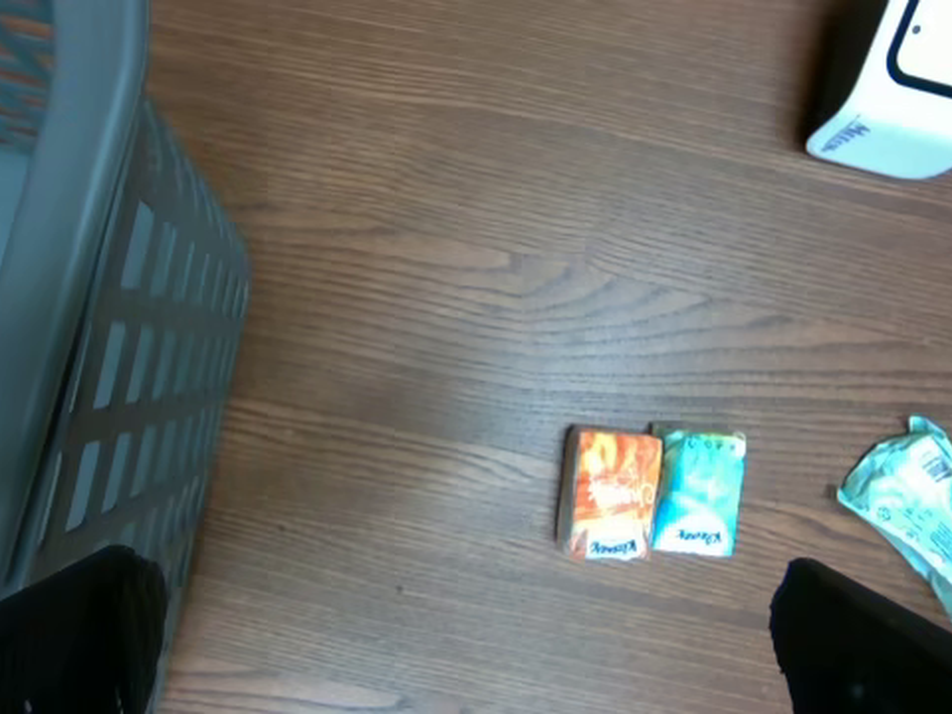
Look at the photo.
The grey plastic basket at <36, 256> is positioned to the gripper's left.
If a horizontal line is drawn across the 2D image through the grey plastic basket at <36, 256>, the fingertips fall below it.
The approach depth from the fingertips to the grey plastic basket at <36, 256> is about 1.6 in.
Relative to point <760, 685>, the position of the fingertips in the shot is higher.
